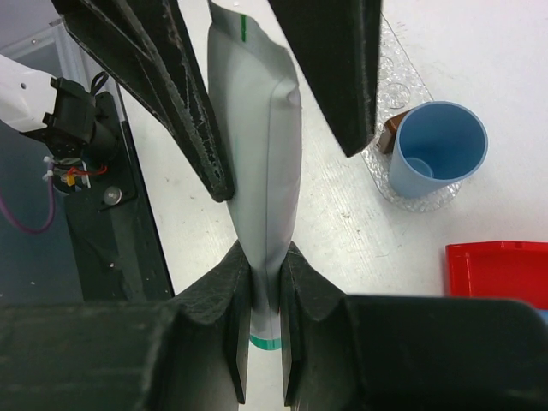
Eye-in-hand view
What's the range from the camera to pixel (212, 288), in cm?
~8.8 cm.
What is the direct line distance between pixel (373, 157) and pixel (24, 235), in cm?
~56.3 cm.
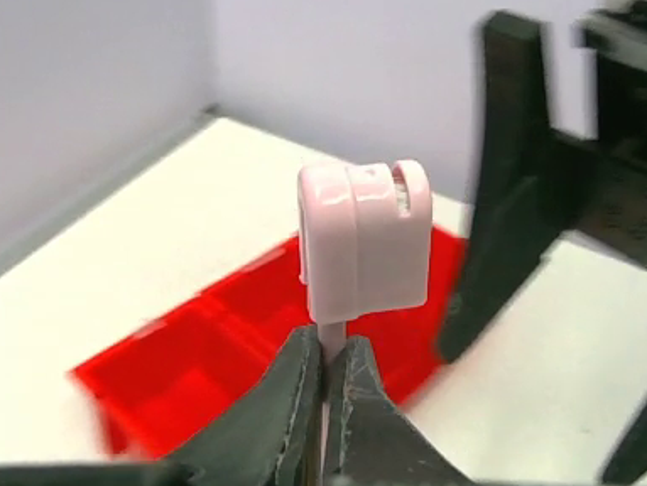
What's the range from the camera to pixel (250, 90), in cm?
~95.3 cm.
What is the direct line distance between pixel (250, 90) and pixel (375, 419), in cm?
~89.9 cm.
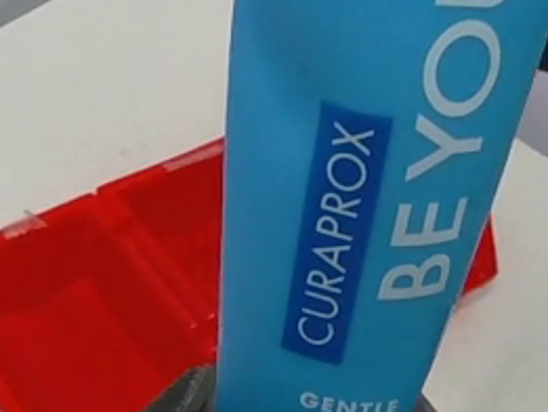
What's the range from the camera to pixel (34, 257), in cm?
~52.4 cm.
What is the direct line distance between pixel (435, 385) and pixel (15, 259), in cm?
~29.7 cm.
